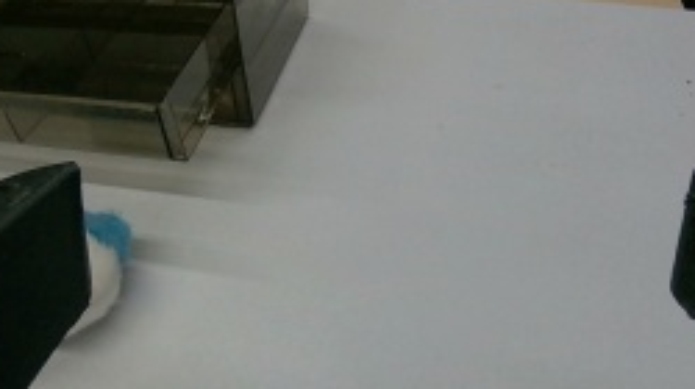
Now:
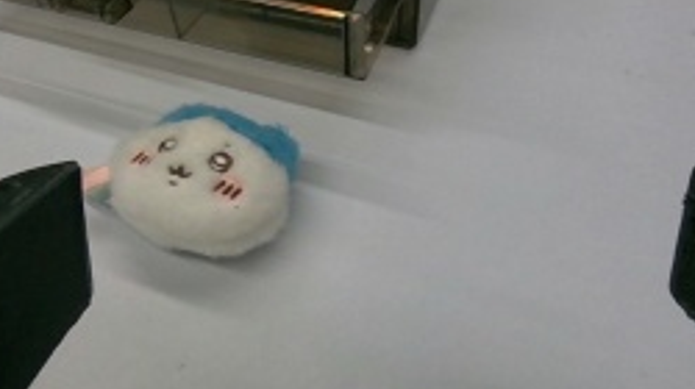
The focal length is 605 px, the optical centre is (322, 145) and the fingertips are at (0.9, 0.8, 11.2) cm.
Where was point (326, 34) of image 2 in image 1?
[151, 123]
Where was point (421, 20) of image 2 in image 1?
[255, 101]
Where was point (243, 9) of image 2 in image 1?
[76, 109]
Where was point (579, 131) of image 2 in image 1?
[397, 184]
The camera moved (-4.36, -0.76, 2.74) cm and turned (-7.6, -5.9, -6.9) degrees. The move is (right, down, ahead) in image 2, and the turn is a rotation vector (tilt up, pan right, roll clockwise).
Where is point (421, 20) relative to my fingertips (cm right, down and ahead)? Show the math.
Match in image 1: (255, 101)
Lens distortion: small
With the camera's turn undone = (255, 101) rotated by (7.6, 5.9, 6.9) degrees = (328, 16)
Shift in x = 328 - 421 = -93 px
Pixels from centre = 328 - 322 = 6 px
Depth = (focal length × move right - pixels from centre × move ahead) / shift = (605 × (-4.36) - 6 × 2.74) / (-93) = (-2637.8 - 16.44) / (-93) = -2654.24 / (-93) = 28.5 cm
Right of the camera = (x - centre x) × depth / focal length = (421 - 322) × 28.5 / 605 = 4.7 cm
Down from the camera = (y - centre y) × depth / focal length = (20 - 145) × 28.5 / 605 = -5.9 cm
Offset = (right, down, depth) - fingertips = (4.7, -5.9, 28.5) - (0.9, 0.8, 11.2) = (3.8, -6.7, 17.3) cm
Would closing now pinch that exact spot? no
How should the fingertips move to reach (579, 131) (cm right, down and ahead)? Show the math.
Match in image 1: (397, 184)
Lens distortion: small
With the camera's turn undone = (397, 184) rotated by (7.6, 5.9, 6.9) degrees = (461, 116)
Shift in x = 461 - 579 = -118 px
Pixels from centre = 461 - 322 = 139 px
Depth = (focal length × move right - pixels from centre × move ahead) / shift = (605 × (-4.36) - 139 × 2.74) / (-118) = (-2637.8 - 380.86) / (-118) = -3018.66 / (-118) = 25.6 cm
Right of the camera = (x - centre x) × depth / focal length = (579 - 322) × 25.6 / 605 = 10.9 cm
Down from the camera = (y - centre y) × depth / focal length = (131 - 145) × 25.6 / 605 = -0.6 cm
Offset = (right, down, depth) - fingertips = (10.9, -0.6, 25.6) - (0.9, 0.8, 11.2) = (10.0, -1.4, 14.4) cm
Would closing now pinch that exact spot? no
